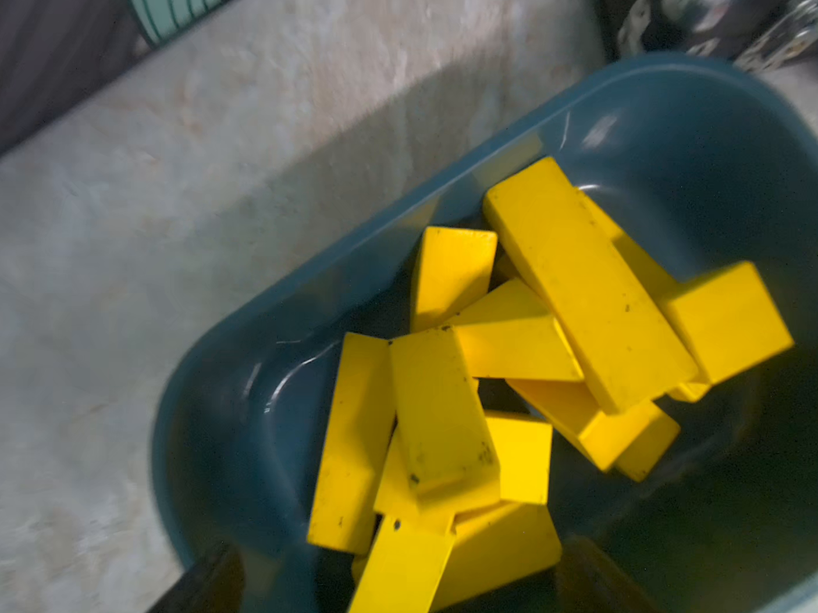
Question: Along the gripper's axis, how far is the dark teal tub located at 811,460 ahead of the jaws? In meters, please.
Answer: 0.050 m

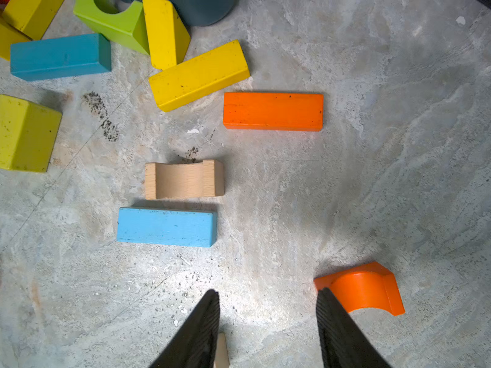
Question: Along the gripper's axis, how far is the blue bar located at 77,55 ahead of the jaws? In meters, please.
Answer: 0.162 m

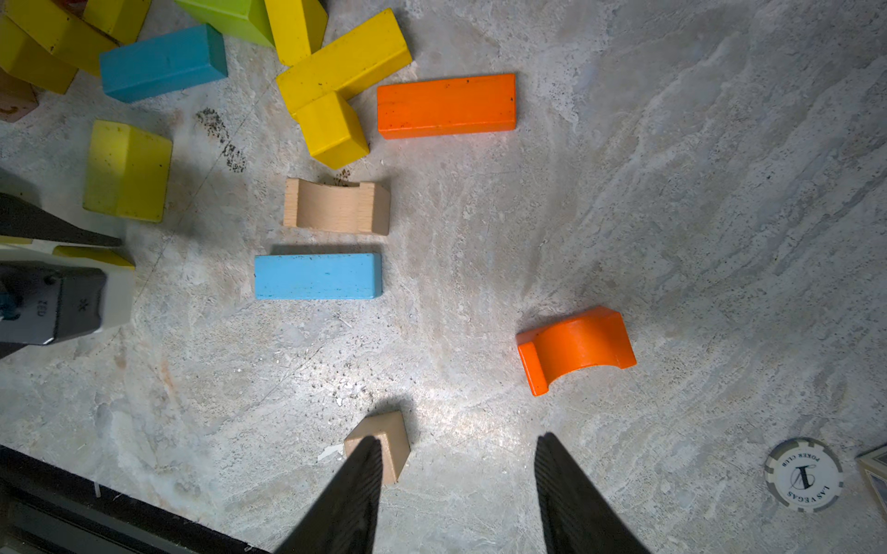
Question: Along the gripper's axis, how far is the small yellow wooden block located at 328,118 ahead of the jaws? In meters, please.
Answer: 0.150 m

